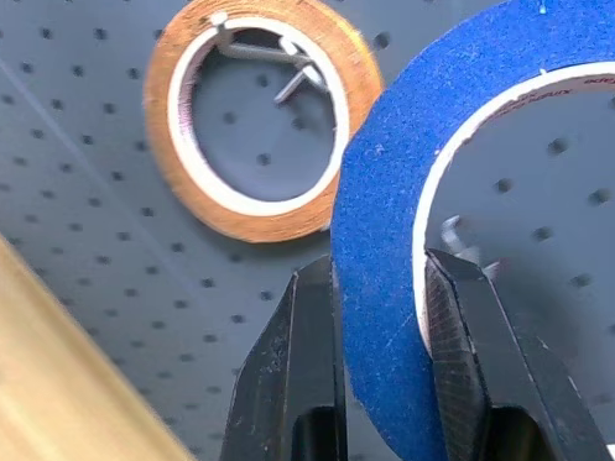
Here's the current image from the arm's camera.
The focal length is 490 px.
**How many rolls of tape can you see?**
There are two rolls of tape.

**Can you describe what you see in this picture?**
A black gripper is holding a roll of blue tape in front of a grey pegboard, where a roll of orange-brown tape hangs on a hook.

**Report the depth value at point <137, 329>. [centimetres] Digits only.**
28.7

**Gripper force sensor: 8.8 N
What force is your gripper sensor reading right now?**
My gripper force sensor reads 8.8 N.

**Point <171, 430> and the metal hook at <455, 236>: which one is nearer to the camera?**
metal hook at <455, 236>

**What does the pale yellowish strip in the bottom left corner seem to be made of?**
Wood

